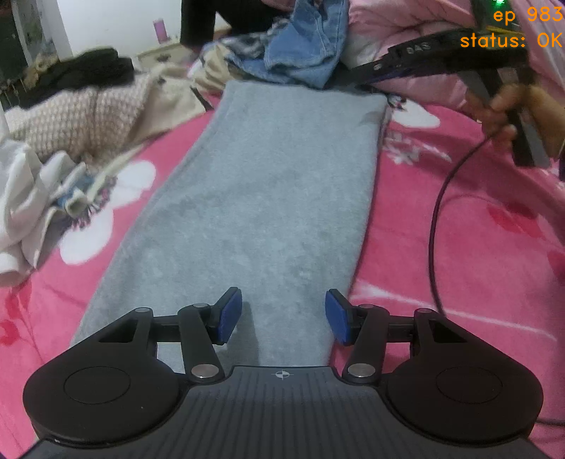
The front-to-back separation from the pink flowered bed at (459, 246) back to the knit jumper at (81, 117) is 0.094 m.
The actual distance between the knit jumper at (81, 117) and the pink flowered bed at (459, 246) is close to 0.494 m.
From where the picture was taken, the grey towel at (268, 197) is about 0.236 m away.
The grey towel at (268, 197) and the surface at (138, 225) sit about 0.125 m from each other.
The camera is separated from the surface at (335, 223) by 0.201 m.
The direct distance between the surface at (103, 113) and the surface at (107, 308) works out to 0.314 m.
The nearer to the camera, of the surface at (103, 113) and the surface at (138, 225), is the surface at (138, 225).
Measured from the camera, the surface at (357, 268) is 0.188 m away.
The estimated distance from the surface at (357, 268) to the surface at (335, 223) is 0.037 m.
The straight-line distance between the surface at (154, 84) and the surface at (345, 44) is 0.326 m.
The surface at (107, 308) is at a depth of 0.166 m.
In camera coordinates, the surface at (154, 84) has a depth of 0.368 m.
